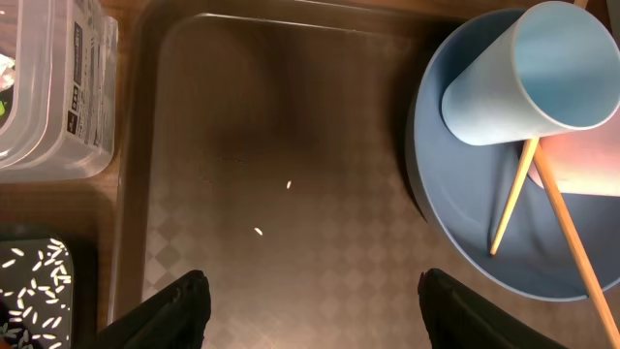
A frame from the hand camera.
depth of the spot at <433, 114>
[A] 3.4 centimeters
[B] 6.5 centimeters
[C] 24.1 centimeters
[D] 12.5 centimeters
[C]
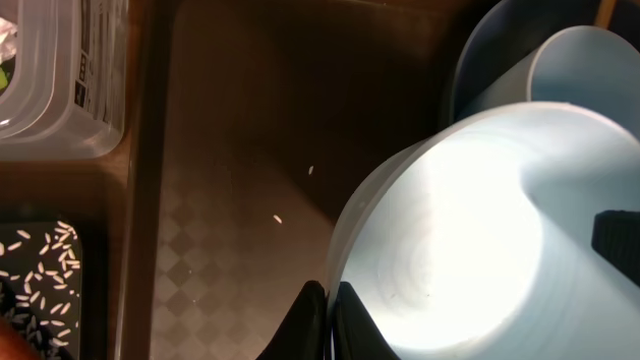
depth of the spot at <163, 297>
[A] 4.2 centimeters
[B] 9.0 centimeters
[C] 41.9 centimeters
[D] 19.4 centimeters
[D]
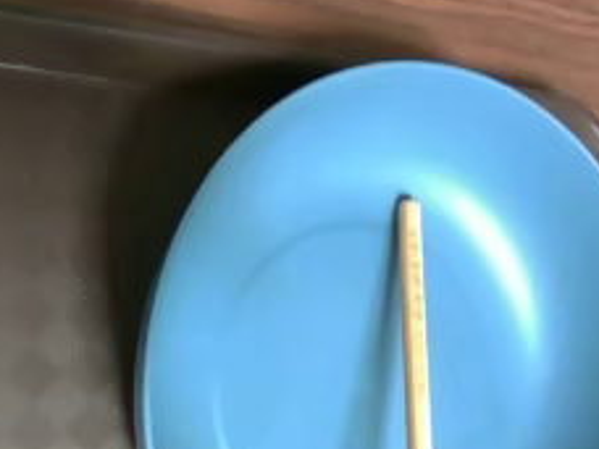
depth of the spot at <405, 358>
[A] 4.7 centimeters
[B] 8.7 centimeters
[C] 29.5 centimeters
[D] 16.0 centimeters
[C]
